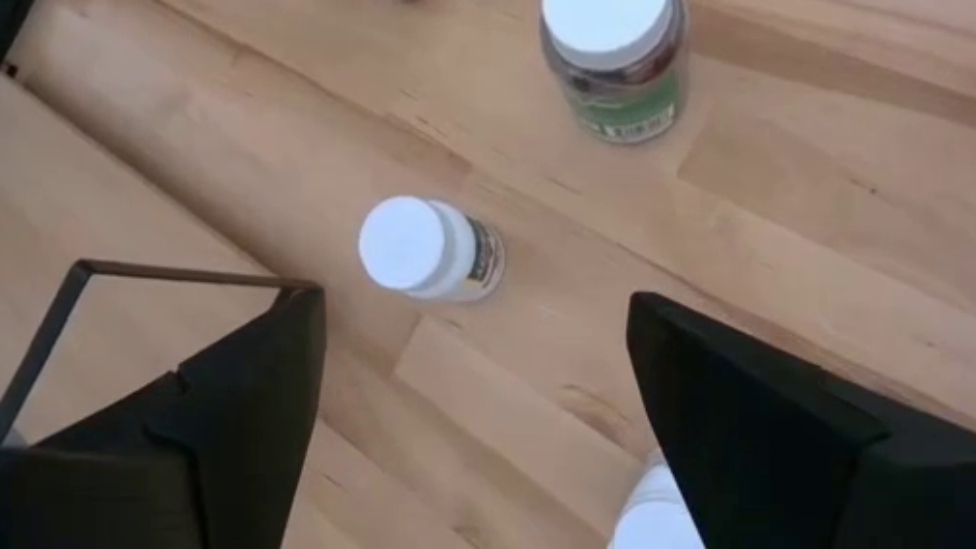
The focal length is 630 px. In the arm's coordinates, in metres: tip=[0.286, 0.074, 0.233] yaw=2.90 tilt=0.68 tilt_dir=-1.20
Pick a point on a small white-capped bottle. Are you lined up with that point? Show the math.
Small white-capped bottle: pixel (430, 250)
Spot straight below the gripper: (643, 323)
Error right in the image ≈ -0.080 m
Error up in the image ≈ 0.032 m
Image right, in the arm's axes = (cos(yaw), sin(yaw)) = (cos(2.90), sin(2.90)) = (-0.971, 0.239)
Image up, in the arm's axes = (-sin(yaw), cos(yaw)) = (-0.239, -0.971)
Move = error right · image right + error up · image up = -0.080 · (-0.971, 0.239) + 0.032 · (-0.239, -0.971) = (0.070, -0.050) m
New position = tip + move = (0.286, 0.074) + (0.070, -0.050) = (0.356, 0.024) m
Distance to move = √(0.070² + (-0.050)²) = 0.086 m
Lined up (within 0.02 m)? 0.086 ≥ 0.02, so no
